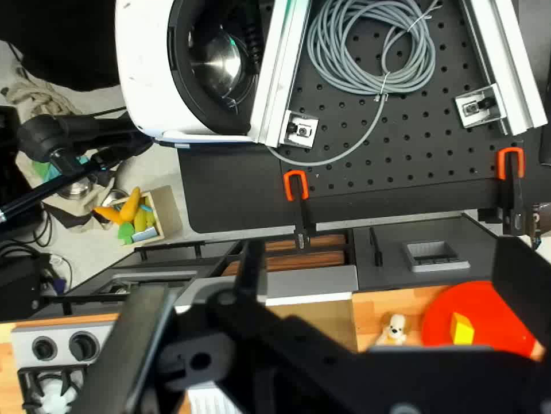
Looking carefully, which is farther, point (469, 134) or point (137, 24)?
point (469, 134)

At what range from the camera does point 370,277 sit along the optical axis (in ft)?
2.74

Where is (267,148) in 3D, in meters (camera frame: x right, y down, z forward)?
(-0.011, -0.083, 0.593)

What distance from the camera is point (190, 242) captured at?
4.236ft

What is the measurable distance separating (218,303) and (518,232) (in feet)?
1.85

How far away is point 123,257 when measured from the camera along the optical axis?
149.5cm

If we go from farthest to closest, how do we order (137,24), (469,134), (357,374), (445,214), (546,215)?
(445,214) → (546,215) → (469,134) → (137,24) → (357,374)

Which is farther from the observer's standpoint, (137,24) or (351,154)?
(351,154)

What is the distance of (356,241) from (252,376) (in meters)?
1.08

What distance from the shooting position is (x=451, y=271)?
0.80 m

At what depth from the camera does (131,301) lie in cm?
10.9

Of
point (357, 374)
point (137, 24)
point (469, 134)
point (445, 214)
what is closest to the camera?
point (357, 374)

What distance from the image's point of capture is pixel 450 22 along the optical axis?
52.3 cm

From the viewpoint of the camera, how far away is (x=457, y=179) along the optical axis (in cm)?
55.9

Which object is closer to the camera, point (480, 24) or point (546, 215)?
point (480, 24)

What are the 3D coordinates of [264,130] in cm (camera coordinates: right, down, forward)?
(-1.3, -10.1, 56.0)

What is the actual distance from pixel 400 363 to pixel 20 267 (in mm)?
1663

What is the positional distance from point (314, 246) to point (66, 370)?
0.65 metres

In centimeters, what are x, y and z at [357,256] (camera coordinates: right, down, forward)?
(19.7, 12.0, 99.9)

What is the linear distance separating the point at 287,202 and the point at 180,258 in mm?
763

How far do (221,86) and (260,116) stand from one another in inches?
3.05

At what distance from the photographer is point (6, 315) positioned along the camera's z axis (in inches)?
56.09

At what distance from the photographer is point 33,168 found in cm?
147.7
